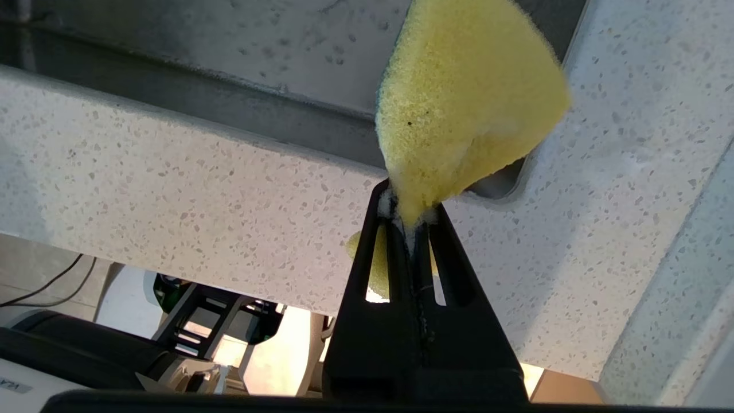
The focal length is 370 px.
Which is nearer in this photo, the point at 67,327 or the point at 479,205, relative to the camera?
the point at 479,205

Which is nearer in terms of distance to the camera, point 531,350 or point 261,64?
point 531,350

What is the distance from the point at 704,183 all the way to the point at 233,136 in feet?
0.929

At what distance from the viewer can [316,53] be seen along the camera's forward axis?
15.34 inches

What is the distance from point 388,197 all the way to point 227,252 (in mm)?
157

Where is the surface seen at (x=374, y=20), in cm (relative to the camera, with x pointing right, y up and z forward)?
(0.7, 19.3, 37.8)

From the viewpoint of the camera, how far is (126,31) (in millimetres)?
387

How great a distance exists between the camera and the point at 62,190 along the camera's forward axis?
230 mm

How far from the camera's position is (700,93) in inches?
7.92

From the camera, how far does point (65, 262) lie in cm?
127.4

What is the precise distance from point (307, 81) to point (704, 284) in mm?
367

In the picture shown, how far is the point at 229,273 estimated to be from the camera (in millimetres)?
243

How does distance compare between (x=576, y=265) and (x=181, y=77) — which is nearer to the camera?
(x=576, y=265)

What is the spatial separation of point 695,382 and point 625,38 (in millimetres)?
196

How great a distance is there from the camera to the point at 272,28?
38.4 cm

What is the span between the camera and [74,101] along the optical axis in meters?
0.215

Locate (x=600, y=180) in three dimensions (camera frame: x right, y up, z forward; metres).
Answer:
(0.140, 0.015, 0.218)
